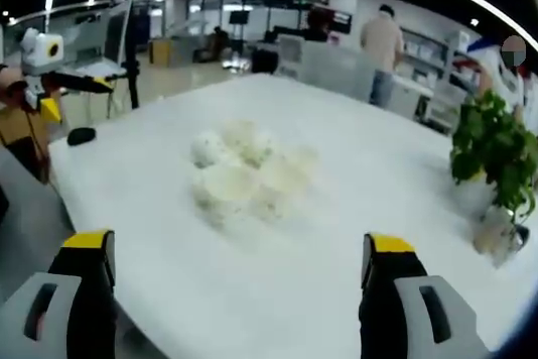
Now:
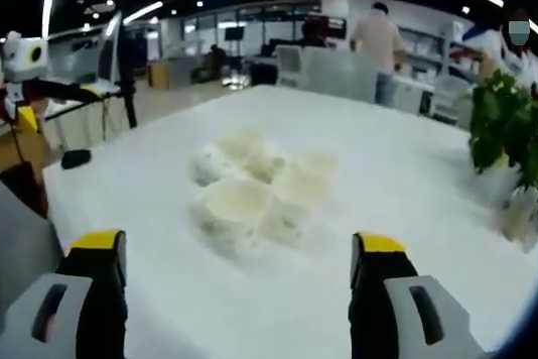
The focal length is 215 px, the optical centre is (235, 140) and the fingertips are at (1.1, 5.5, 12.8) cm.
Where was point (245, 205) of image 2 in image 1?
[236, 188]
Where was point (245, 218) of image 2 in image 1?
[235, 198]
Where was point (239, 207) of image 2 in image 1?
[231, 189]
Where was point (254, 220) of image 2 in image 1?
[242, 200]
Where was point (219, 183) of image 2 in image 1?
[214, 166]
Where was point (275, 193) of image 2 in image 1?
[263, 179]
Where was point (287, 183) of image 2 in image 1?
[274, 171]
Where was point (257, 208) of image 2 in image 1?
[246, 191]
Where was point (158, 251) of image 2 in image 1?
[156, 223]
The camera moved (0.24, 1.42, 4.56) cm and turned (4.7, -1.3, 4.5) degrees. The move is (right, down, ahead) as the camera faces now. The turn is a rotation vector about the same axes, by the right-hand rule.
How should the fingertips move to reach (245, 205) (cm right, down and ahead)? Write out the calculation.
Same point in image 1: (236, 188)
Lens distortion: small
Without the rotation = (236, 188) rotated by (-4.7, 1.3, -4.5) degrees = (246, 206)
Shift in x = 246 - 245 = 1 px, too small to triangulate
Estimated depth ≈ 22.8 cm
Right of the camera ≈ 1.1 cm
Down from the camera ≈ 7.1 cm
From the fingertips = (right, down, depth) - fingertips = (1.1, 7.1, 22.8) - (1.1, 5.5, 12.8) = (0.0, 1.6, 10.0) cm
Would closing now pinch that exact spot? no
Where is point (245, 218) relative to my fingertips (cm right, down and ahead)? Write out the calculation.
Same point in image 1: (235, 198)
Lens distortion: small
Without the rotation = (235, 198) rotated by (-4.7, 1.3, -4.5) degrees = (245, 217)
Shift in y = 217 - 218 = -1 px, too small to triangulate
Estimated depth ≈ 21.4 cm
Right of the camera ≈ 1.0 cm
Down from the camera ≈ 8.1 cm
From the fingertips = (right, down, depth) - fingertips = (1.0, 8.1, 21.4) - (1.1, 5.5, 12.8) = (-0.1, 2.6, 8.6) cm
Would closing now pinch that exact spot? no
